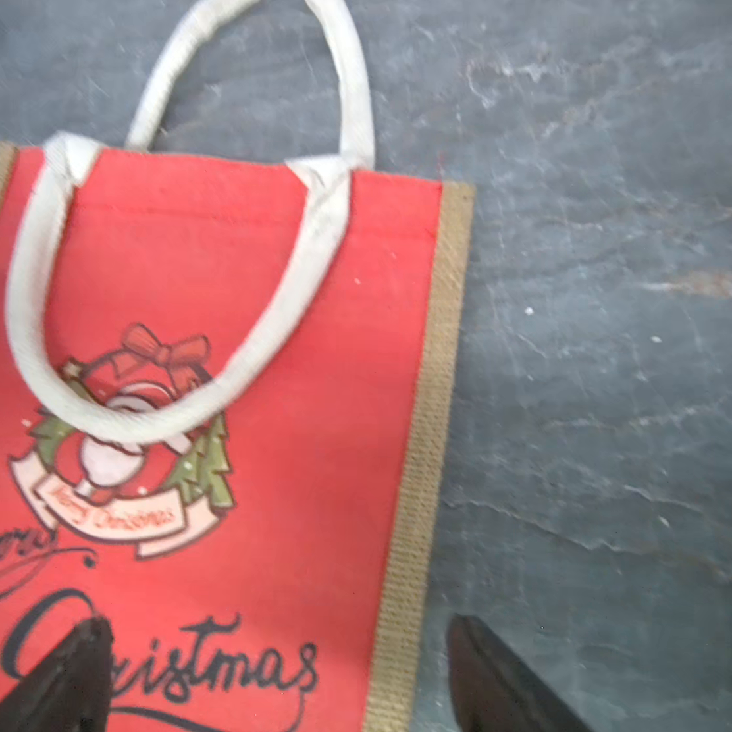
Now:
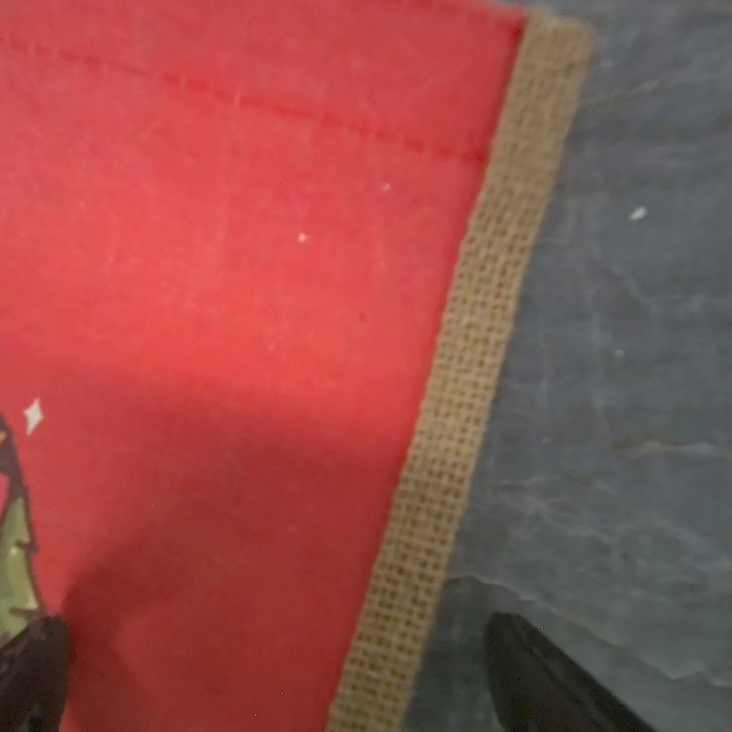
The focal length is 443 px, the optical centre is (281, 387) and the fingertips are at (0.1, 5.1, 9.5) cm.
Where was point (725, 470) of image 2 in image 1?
[597, 432]
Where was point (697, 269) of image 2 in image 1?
[563, 334]
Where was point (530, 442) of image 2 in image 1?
[490, 426]
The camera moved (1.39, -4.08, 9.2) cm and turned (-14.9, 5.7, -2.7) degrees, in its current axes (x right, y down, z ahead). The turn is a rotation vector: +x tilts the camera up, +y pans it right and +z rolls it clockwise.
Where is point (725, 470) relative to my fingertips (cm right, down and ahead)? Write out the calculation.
Same point in image 1: (597, 432)
Lens distortion: small
With the camera's turn undone = (597, 432) rotated by (14.9, -5.7, 2.7) degrees = (536, 330)
Disparity in x = 536 - 725 = -189 px
Pixels from centre = 536 - 281 = 255 px
Depth = (focal length × move right - pixels from centre × move ahead) / disparity = (443 × 1.39 - 255 × 9.2) / (-189) = (615.77 - 2346) / (-189) = -1730.23 / (-189) = 9.2 cm
Right of the camera = (x - centre x) × depth / focal length = (725 - 281) × 9.2 / 443 = 9.2 cm
Down from the camera = (y - centre y) × depth / focal length = (470 - 387) × 9.2 / 443 = 1.7 cm
Offset = (right, down, depth) - fingertips = (9.2, 1.7, 9.2) - (0.1, 5.1, 9.5) = (9.1, -3.4, -0.3) cm
Between the fingers? no
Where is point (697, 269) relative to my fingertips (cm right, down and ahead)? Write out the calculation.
Same point in image 1: (563, 334)
Lens distortion: small
With the camera's turn undone = (563, 334) rotated by (14.9, -5.7, 2.7) degrees = (524, 230)
Disparity in x = 524 - 697 = -173 px
Pixels from centre = 524 - 281 = 243 px
Depth = (focal length × move right - pixels from centre × move ahead) / disparity = (443 × 1.39 - 243 × 9.2) / (-173) = (615.77 - 2235.6) / (-173) = -1619.83 / (-173) = 9.4 cm
Right of the camera ≈ 8.8 cm
Down from the camera ≈ -2.3 cm
Offset = (right, down, depth) - fingertips = (8.8, -2.3, 9.4) - (0.1, 5.1, 9.5) = (8.7, -7.4, -0.1) cm
Between the fingers? no
